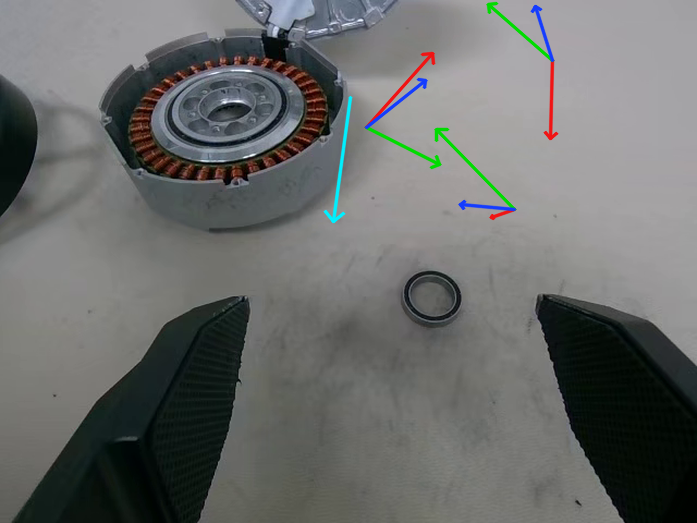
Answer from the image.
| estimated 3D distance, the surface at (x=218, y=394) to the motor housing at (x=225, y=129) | 0.103 m. |
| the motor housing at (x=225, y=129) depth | 0.151 m. |
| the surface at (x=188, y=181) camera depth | 0.139 m. |
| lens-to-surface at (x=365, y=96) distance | 0.185 m. |
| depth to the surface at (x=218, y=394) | 0.078 m. |
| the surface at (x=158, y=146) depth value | 0.148 m. |
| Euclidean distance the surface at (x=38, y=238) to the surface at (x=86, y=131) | 0.051 m. |
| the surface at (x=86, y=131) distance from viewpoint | 0.176 m. |
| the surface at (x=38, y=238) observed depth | 0.151 m. |
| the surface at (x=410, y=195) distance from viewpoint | 0.160 m. |
